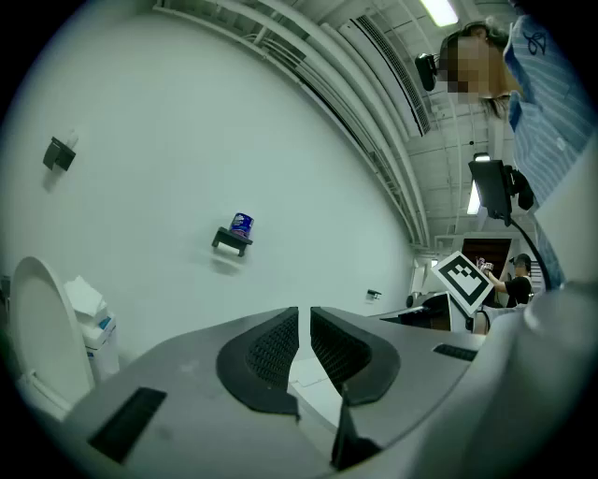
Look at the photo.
Prompt: Tell me how far into the scene pixel [329, 250] sits, measured from the camera.
Response: 115.9 cm

Prompt: How far away does pixel [265, 214] sit from the point where this was shot?
Response: 81.5 cm

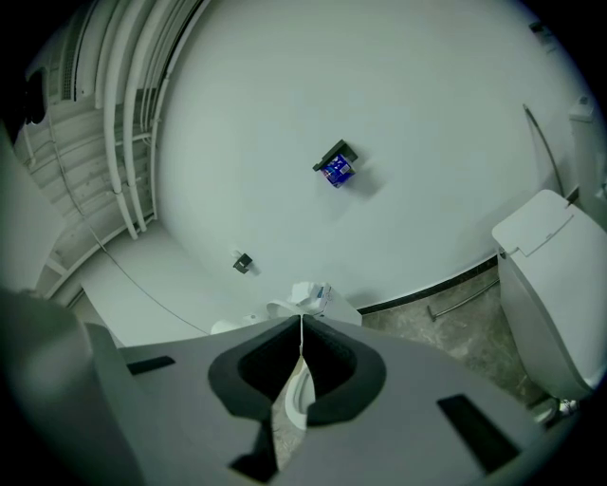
Prompt: Tell me how far into the scene pixel [342, 190] sits, measured from the camera.
Response: 66.1 cm

Prompt: How far away does pixel [352, 241] sit from the point where this was shot?
Response: 79.7 cm

